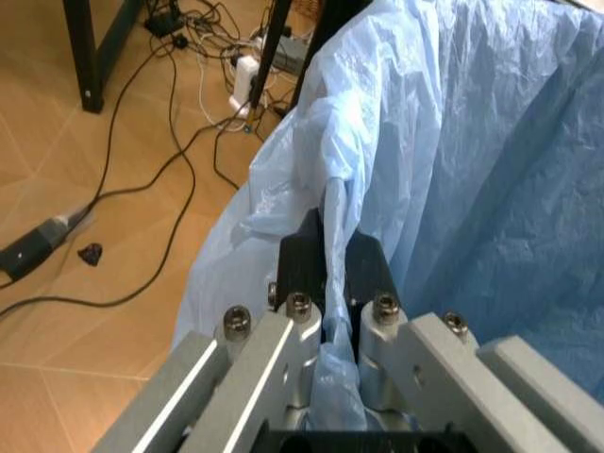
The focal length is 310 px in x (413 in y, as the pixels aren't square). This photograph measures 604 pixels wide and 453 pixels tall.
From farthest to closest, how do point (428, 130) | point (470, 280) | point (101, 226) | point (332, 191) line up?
point (101, 226)
point (470, 280)
point (428, 130)
point (332, 191)

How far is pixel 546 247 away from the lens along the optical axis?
0.18 m

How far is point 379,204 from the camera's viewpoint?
0.533 feet

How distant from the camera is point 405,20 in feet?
0.44

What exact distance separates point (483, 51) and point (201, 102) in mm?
1239

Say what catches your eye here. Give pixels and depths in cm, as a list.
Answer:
- blue bag [490,142]: 17.0 cm

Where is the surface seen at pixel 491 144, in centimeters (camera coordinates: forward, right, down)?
(17.1, 10.7, -3.6)

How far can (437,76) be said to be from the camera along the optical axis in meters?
0.15

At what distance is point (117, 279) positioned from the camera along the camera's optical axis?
0.80 meters

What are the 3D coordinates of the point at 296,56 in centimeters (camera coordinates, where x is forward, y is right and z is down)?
(153.2, -2.0, -65.2)

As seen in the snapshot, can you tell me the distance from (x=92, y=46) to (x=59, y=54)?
0.33 m

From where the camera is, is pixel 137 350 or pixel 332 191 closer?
pixel 332 191

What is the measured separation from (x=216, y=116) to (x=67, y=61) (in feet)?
1.79

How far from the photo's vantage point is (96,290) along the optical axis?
0.77 m

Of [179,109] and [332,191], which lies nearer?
[332,191]

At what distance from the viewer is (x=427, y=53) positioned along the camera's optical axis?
0.14 metres

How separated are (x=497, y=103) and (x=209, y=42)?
1542 millimetres

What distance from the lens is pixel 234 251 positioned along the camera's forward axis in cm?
14.8
